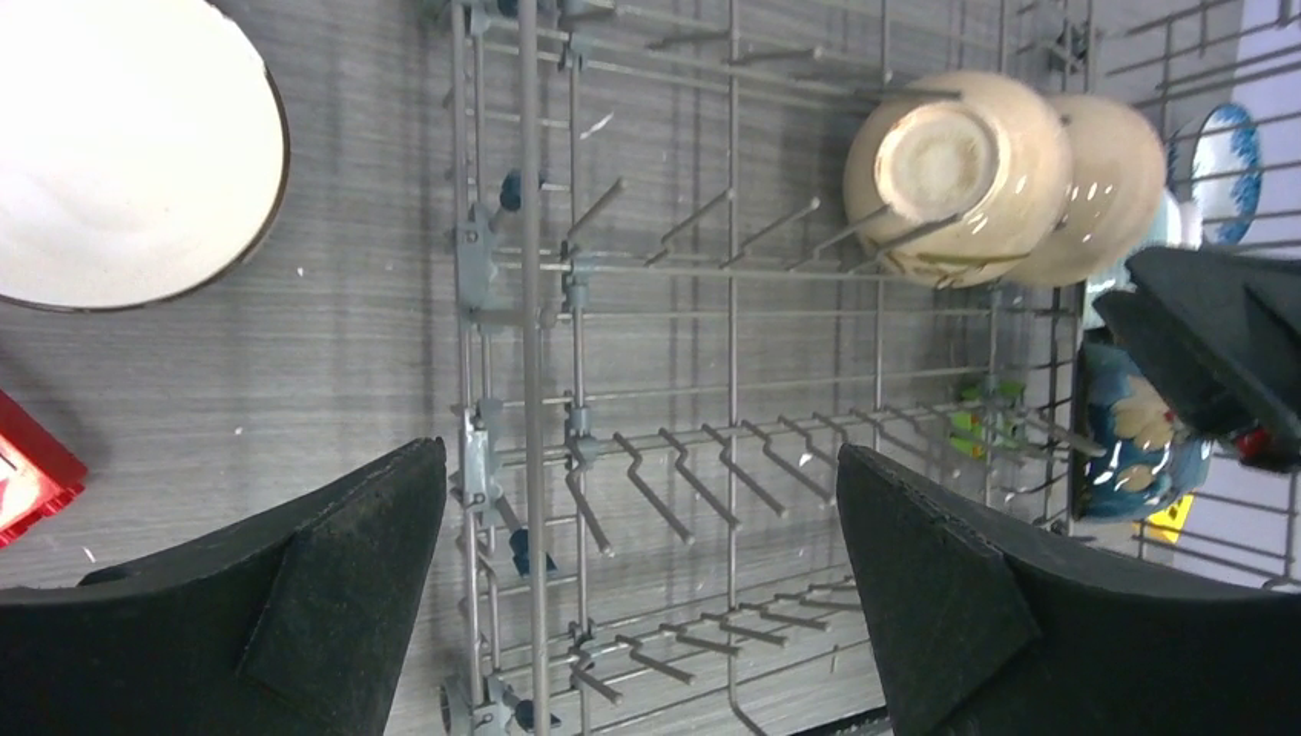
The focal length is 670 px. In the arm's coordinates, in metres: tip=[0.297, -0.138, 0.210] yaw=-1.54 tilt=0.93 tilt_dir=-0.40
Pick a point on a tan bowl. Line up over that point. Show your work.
Tan bowl: pixel (964, 160)
Where the gripper would land: (447, 388)
Offset right in the picture: about 0.216 m
Offset up in the picture: about 0.110 m
Picture right, in the arm's axes = (cos(yaw), sin(yaw)) = (cos(-1.54), sin(-1.54)) = (0.031, -1.000)
Picture up, in the arm's axes = (-sin(yaw), cos(yaw)) = (1.000, 0.031)
Move = offset right * picture right + offset up * picture up = 0.216 * (0.031, -1.000) + 0.110 * (1.000, 0.031) = (0.117, -0.213) m
New position = tip + move = (0.297, -0.138) + (0.117, -0.213) = (0.414, -0.351) m
Length of the move = sqrt(0.117^2 + (-0.213)^2) = 0.243 m
Lined up before the move (within 0.02 m)? 0.243 >= 0.02, so no
